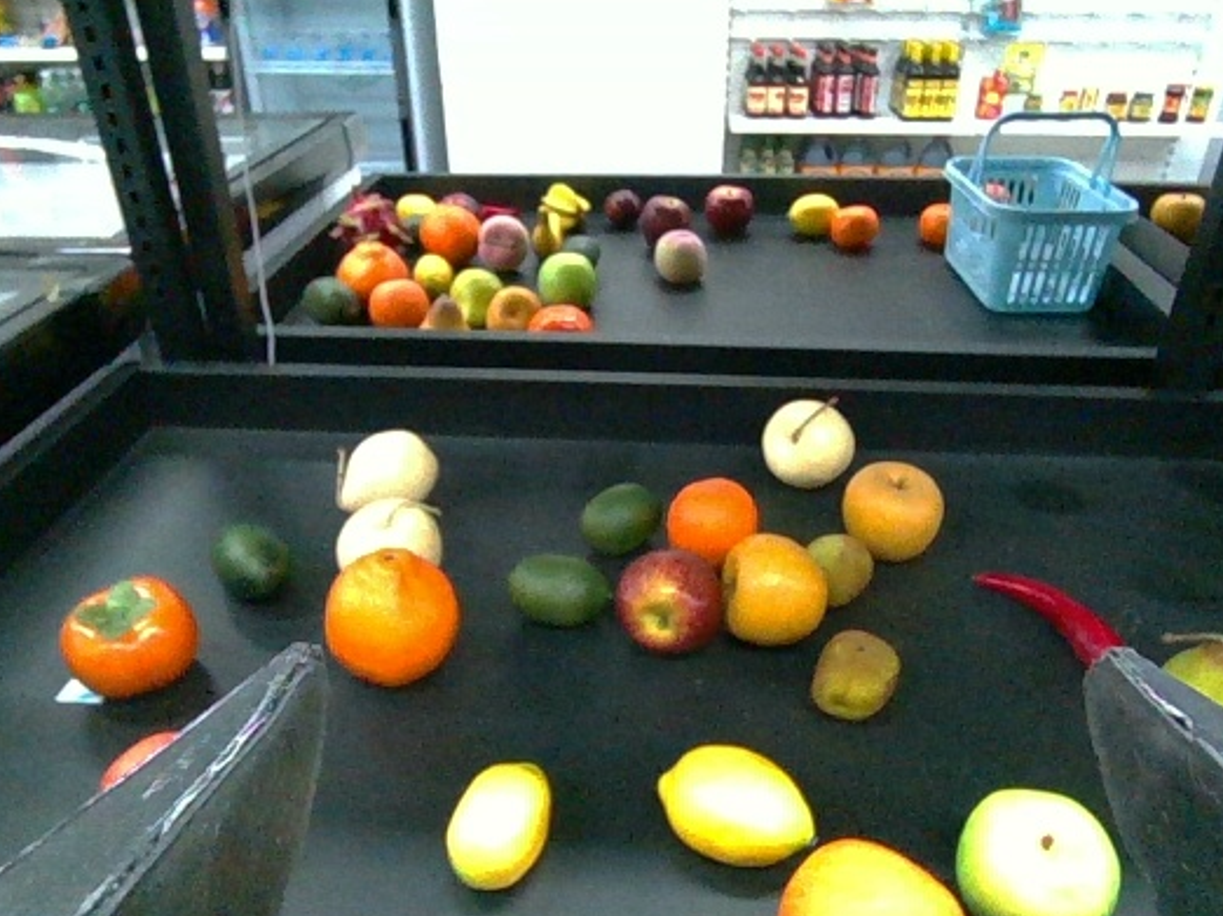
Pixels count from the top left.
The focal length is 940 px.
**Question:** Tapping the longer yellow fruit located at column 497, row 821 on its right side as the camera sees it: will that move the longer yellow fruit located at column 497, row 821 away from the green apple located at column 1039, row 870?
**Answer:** yes

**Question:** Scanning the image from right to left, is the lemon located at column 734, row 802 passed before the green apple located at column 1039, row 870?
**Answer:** no

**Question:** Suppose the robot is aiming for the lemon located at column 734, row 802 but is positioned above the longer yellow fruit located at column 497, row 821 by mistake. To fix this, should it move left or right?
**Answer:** right

